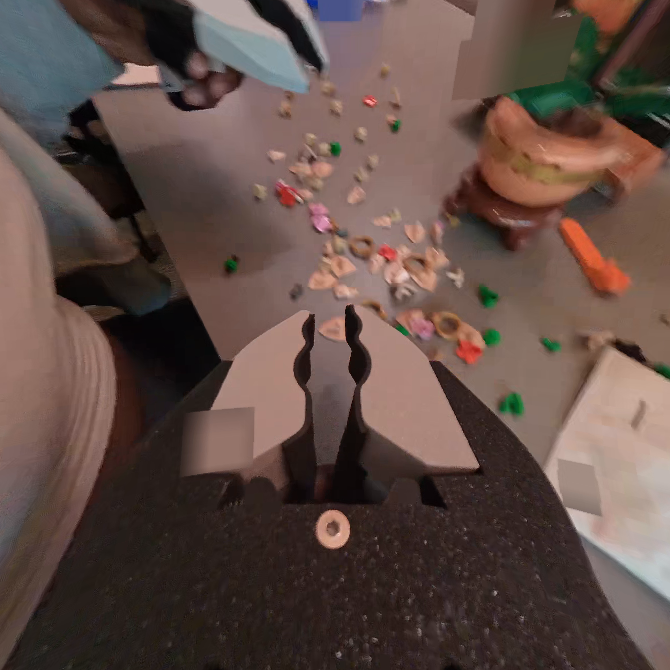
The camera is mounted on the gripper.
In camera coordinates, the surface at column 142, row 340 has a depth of 256 mm.
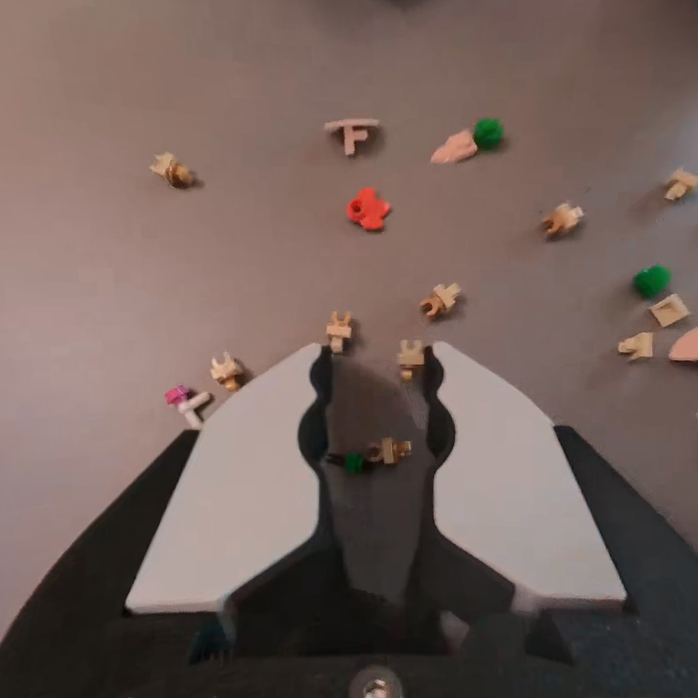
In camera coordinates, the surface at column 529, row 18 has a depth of 183 mm.
